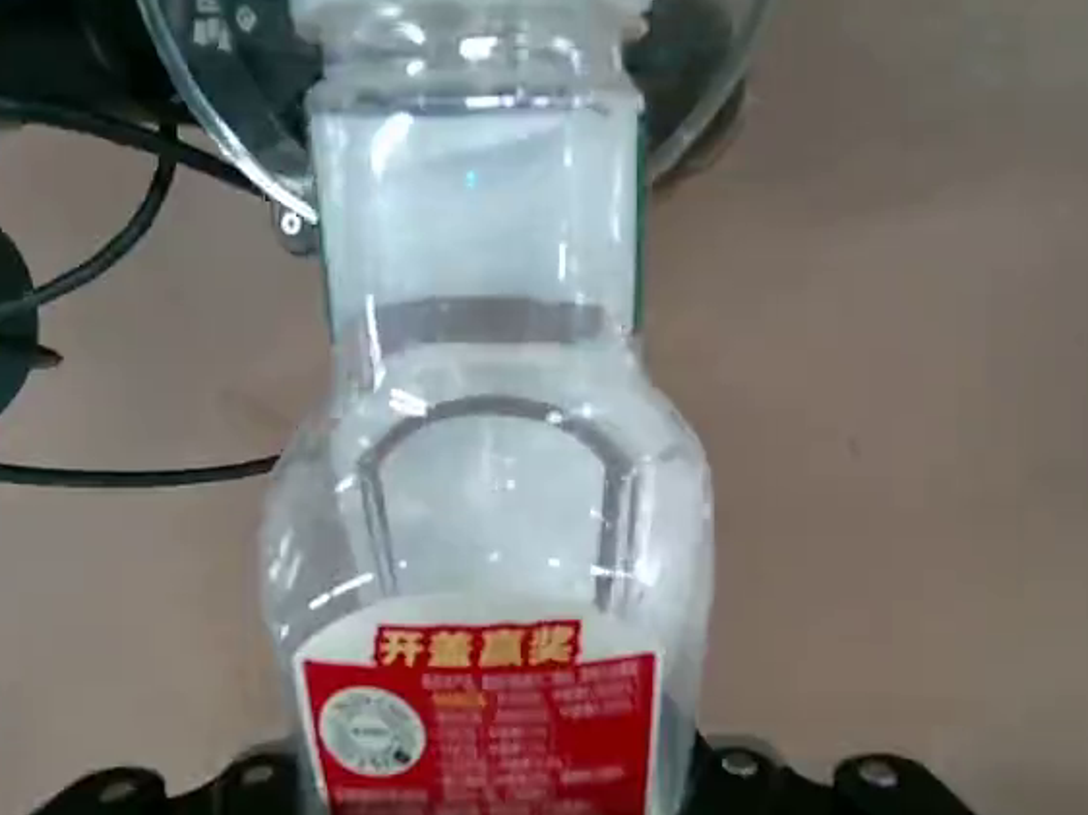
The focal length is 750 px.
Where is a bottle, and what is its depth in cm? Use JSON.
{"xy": [488, 558], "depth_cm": 10.0}
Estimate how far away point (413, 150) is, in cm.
10.6
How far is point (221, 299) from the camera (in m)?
0.587
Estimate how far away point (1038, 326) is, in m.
0.448
